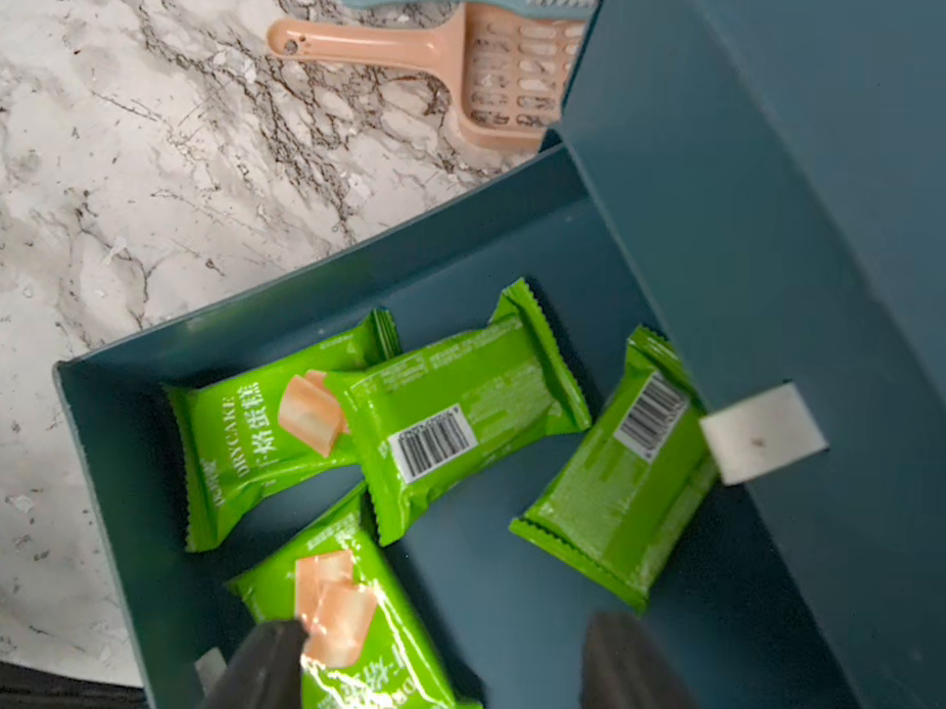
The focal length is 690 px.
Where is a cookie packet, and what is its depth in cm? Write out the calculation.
Pixel: (610, 517)
Opposite edges: (586, 434), (698, 505)
Size in the image = √((698 − 586)² + (505 − 434)²) = 133 px
True size ≈ 4.2 cm
Depth = focal length × true size / size in the image = 690 × 4.2 / 133 = 21.8 cm
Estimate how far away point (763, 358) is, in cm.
14.4
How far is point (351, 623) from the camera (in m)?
0.207
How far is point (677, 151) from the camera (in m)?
0.145
